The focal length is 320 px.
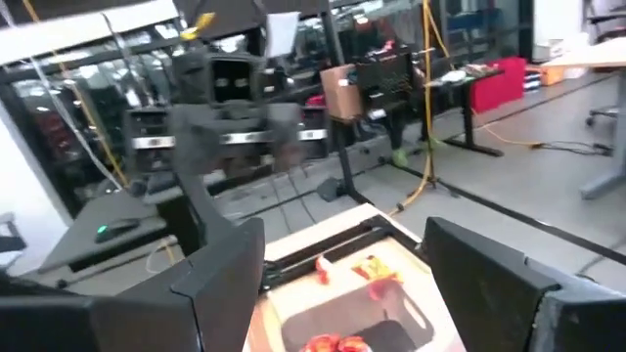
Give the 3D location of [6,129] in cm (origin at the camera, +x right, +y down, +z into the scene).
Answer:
(-262.0, -39.1, 263.5)

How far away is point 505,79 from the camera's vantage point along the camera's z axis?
396.3cm

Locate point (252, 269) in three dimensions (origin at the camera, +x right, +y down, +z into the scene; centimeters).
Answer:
(-1.9, 2.6, 9.0)

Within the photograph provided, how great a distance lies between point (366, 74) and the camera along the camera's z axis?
7.348 ft

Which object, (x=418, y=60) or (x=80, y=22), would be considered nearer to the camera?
(x=418, y=60)

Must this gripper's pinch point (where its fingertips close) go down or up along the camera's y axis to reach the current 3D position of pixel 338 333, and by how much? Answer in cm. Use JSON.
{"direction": "down", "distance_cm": 24.4}

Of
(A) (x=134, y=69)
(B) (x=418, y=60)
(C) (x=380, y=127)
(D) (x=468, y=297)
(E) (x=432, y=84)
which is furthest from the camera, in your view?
(C) (x=380, y=127)

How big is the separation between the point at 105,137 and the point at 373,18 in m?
3.074

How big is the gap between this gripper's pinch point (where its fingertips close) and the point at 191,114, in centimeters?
20.5

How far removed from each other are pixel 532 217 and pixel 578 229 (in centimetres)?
24.7

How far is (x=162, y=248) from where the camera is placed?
2.862 meters

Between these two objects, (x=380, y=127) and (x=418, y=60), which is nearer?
(x=418, y=60)

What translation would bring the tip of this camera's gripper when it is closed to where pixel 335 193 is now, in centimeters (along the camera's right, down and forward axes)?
(14.9, 14.1, 290.3)

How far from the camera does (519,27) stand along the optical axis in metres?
4.463

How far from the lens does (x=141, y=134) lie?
26.5 cm

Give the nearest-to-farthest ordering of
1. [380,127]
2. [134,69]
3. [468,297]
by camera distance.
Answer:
[468,297], [134,69], [380,127]

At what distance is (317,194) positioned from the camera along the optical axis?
314.8 cm

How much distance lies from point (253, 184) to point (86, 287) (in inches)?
73.19

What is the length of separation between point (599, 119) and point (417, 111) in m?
1.902

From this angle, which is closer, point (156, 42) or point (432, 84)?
point (432, 84)

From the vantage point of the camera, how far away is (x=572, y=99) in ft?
12.779

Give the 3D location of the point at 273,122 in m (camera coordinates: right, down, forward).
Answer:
(-0.040, -0.047, 0.280)

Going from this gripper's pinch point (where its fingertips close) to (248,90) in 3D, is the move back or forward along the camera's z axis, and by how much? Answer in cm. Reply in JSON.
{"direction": "forward", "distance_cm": 20.3}

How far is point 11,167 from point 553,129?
502.3 cm

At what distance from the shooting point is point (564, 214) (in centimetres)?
201.4

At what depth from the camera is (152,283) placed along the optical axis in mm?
62

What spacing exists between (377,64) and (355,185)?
49.64 inches
